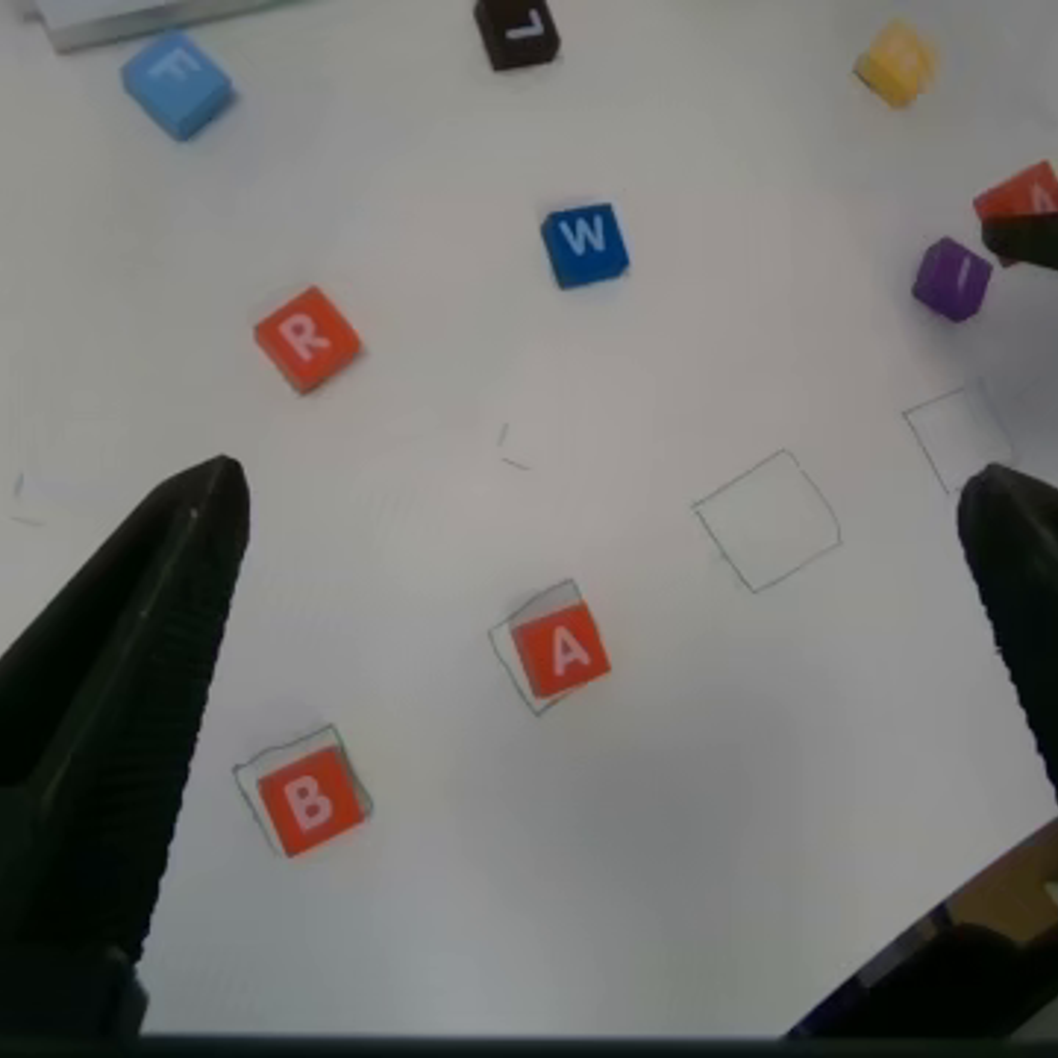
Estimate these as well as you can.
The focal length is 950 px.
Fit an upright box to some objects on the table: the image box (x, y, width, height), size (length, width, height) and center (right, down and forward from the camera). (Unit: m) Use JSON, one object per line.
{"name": "blue letter cube", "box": [123, 32, 109, 109], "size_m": [0.033, 0.032, 0.017], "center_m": [-0.140, -0.174, 0.374]}
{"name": "blue letter cube", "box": [541, 203, 88, 85], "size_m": [0.033, 0.031, 0.017], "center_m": [0.023, -0.121, 0.412]}

